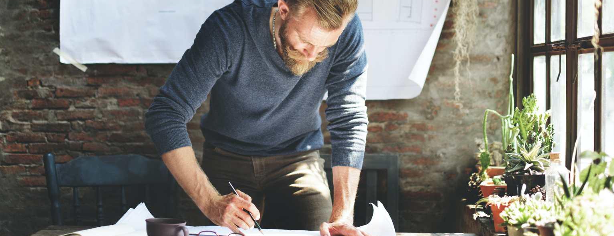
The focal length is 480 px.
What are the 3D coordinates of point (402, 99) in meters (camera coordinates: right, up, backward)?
(0.52, 0.10, -2.65)

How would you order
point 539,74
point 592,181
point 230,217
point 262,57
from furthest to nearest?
point 539,74
point 262,57
point 230,217
point 592,181

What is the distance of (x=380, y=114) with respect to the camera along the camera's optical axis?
267 cm

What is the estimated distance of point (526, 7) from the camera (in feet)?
8.01

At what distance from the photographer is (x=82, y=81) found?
2.70 m

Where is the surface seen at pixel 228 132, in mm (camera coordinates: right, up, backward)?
(-327, -58, -2011)

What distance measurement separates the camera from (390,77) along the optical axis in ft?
8.48

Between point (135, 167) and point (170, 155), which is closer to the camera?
point (170, 155)

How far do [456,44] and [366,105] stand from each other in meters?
0.59

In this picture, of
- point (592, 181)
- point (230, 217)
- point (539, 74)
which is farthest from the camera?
point (539, 74)

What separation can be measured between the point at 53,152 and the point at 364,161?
177cm

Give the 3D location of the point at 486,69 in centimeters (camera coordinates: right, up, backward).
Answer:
(98, 26, -262)

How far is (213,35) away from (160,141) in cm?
44

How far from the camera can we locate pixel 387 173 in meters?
2.65

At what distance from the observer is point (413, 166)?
8.88ft

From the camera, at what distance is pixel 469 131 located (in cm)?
266

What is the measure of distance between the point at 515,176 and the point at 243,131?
107cm

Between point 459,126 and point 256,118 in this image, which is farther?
point 459,126

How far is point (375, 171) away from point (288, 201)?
76cm

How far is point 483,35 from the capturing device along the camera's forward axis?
2.59 metres

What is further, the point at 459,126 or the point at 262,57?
the point at 459,126

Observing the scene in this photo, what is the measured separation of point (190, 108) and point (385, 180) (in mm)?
1360

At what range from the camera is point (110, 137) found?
273cm
